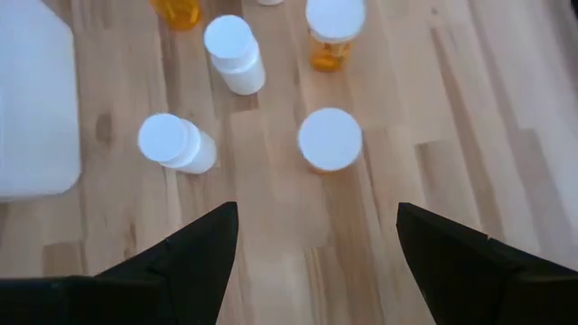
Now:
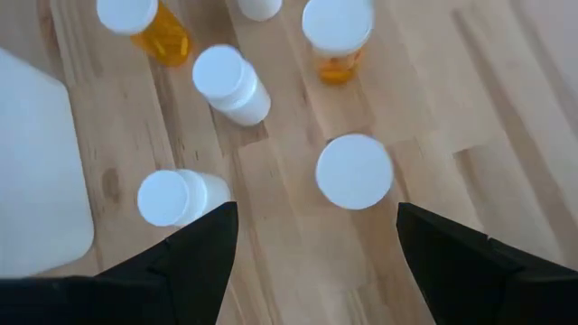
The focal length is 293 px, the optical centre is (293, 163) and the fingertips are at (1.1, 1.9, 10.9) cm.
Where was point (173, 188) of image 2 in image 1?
[174, 131]
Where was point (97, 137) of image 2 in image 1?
[96, 83]
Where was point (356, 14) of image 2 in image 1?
[351, 11]
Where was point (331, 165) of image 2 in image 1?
[313, 130]
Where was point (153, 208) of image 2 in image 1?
[152, 145]
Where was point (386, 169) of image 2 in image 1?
[356, 138]
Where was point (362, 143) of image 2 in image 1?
[340, 116]
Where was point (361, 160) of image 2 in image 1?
[337, 129]
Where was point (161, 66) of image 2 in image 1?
[169, 28]
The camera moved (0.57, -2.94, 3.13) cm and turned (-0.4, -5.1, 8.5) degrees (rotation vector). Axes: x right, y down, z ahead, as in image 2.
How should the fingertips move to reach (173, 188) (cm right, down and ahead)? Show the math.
In image 1: (174, 131)
Lens distortion: small
Without the rotation = (174, 131) rotated by (0.4, 5.1, -8.5) degrees = (200, 145)
Shift in y = 145 - 188 = -43 px
Pixels from centre = 145 - 163 = -18 px
Depth = (focal length · move down - pixels from centre · move ahead) / shift = (293 · (-2.94) - (-18) · 3.13) / (-43) = (-861.42 - (-56.34)) / (-43) = -805.08 / (-43) = 18.7 cm
Right of the camera = (x - centre x) · depth / focal length = (173 - 293) · 18.7 / 293 = -7.7 cm
Down from the camera = (y - centre y) · depth / focal length = (188 - 163) · 18.7 / 293 = 1.6 cm
From the fingertips = (right, down, depth) - fingertips = (-7.7, 1.6, 18.7) - (1.1, 1.9, 10.9) = (-8.8, -0.3, 7.8) cm
Between the fingers? no
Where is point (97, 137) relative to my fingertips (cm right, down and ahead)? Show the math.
In image 1: (96, 83)
Lens distortion: small
Without the rotation = (96, 83) rotated by (0.4, 5.1, -8.5) degrees = (122, 112)
Shift in x = 122 - 97 = 25 px
Pixels from centre = 122 - 293 = -171 px
Depth = (focal length · move right - pixels from centre · move ahead) / shift = (293 · 0.57 - (-171) · 3.13) / 25 = (167.01 - (-535.23)) / 25 = 702.24 / 25 = 28.1 cm
Right of the camera ≈ -19.0 cm
Down from the camera ≈ -2.5 cm
From the fingertips = (right, down, depth) - fingertips = (-19.0, -2.5, 28.1) - (1.1, 1.9, 10.9) = (-20.1, -4.4, 17.2) cm
Between the fingers? no
